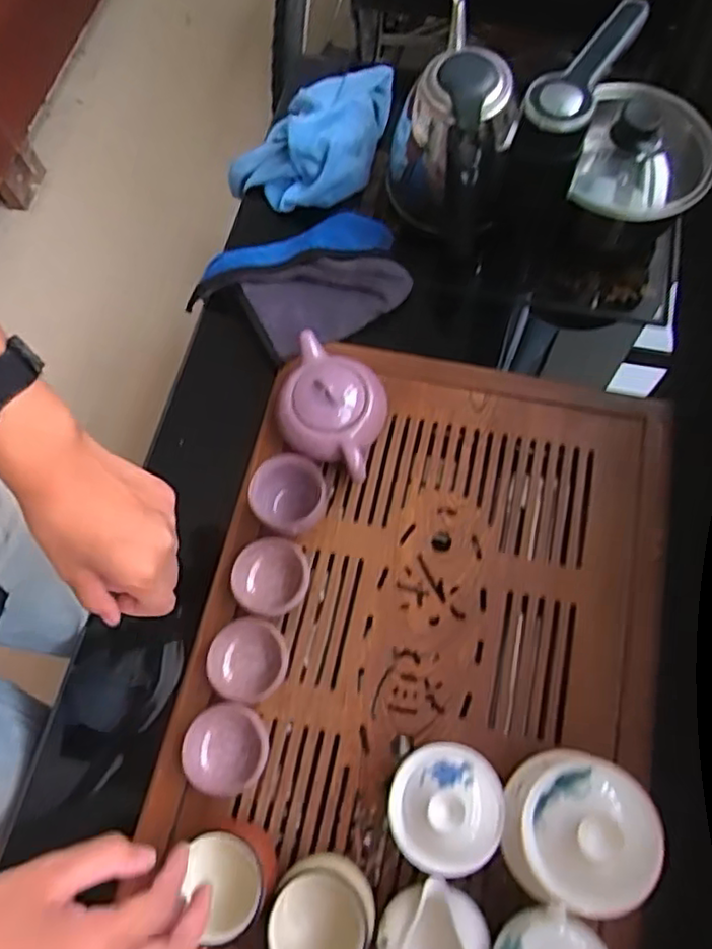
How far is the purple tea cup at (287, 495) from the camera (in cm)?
56.4
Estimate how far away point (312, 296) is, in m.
0.647
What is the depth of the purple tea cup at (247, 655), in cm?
53.4
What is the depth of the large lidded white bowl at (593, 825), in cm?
45.5
